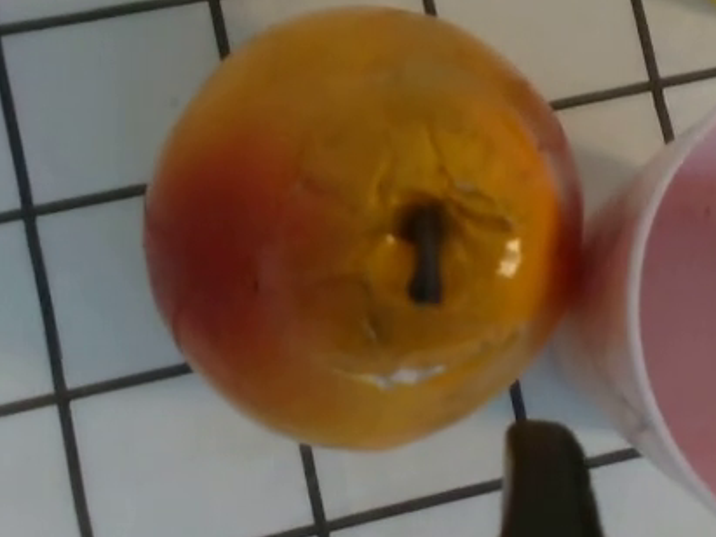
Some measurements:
For this image, determine the depth of the surface at [185, 473]. Reply in plain English. The distance between the lens and the surface at [185, 473] is 261 mm.
Estimate depth: the surface at [46, 527]. Reply in plain English. The distance between the lens and the surface at [46, 527] is 256 mm.
What distance separates the surface at [256, 21] from the surface at [185, 473]? Reply in plain English. The surface at [185, 473] lies at a distance from the surface at [256, 21] of about 114 mm.
Estimate how far the surface at [626, 84] lies from the surface at [389, 4] in the physical scene. Reply in plain English. From the surface at [389, 4] to the surface at [626, 84] it is 66 mm.
At what distance from the camera does the surface at [389, 4] appear? Reply in plain English. The surface at [389, 4] sits 272 mm from the camera.
distance camera the surface at [256, 21]
Reply in plain English. The estimated depth of the surface at [256, 21] from the camera is 269 mm.
What's the depth of the surface at [626, 84] in this frame? Reply in plain English. Measured from the camera, the surface at [626, 84] is 278 mm away.
